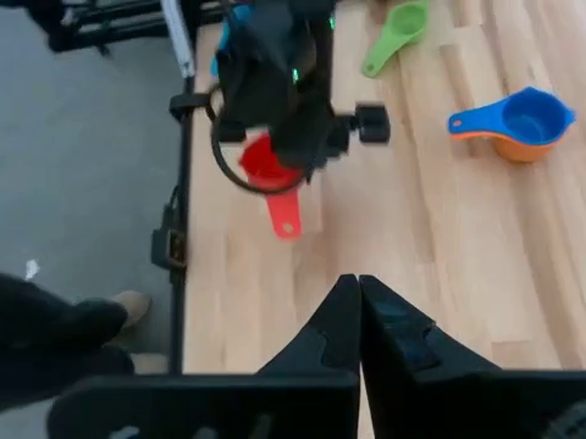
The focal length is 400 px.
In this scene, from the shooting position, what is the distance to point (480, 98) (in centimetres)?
55.6

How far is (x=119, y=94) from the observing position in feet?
6.215

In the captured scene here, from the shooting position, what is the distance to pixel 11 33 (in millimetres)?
2207

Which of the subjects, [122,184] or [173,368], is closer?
[173,368]

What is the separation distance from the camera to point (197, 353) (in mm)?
516

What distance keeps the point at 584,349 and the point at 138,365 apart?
1252 mm

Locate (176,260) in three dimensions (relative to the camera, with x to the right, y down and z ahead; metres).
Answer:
(-0.151, 0.054, 0.530)

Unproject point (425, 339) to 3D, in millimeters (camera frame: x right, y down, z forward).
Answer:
(23, 21, 67)

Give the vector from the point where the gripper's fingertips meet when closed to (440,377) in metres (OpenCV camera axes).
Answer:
(0.002, 0.003, -0.054)

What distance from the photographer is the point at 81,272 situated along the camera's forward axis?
1599 millimetres

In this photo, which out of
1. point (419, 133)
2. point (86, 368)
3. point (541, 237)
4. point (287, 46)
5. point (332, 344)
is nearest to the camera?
point (332, 344)

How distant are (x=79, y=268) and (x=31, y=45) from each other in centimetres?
132.0

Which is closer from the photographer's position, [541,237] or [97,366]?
[541,237]

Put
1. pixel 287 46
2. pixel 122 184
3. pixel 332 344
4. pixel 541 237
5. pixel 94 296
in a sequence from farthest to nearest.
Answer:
pixel 122 184 > pixel 94 296 > pixel 541 237 > pixel 287 46 > pixel 332 344

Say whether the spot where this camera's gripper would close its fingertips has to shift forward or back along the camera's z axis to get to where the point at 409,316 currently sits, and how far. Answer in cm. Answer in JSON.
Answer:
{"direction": "back", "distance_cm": 3.0}

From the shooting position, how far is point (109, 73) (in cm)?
195.5

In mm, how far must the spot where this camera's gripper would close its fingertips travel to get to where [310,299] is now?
409

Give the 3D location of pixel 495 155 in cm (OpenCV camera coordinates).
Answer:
(27.7, -8.8, 52.2)

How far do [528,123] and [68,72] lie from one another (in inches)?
84.37

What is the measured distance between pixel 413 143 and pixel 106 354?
108.6 centimetres

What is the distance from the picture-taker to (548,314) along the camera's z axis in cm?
44.1

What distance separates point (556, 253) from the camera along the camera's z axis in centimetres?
46.2

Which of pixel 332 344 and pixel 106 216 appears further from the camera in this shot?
pixel 106 216

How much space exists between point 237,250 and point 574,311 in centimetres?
42.7

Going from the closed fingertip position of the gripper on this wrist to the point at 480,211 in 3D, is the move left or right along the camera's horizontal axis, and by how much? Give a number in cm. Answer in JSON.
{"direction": "right", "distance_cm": 22.7}

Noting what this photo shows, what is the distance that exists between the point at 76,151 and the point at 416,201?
1.740m

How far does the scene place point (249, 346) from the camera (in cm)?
50.4
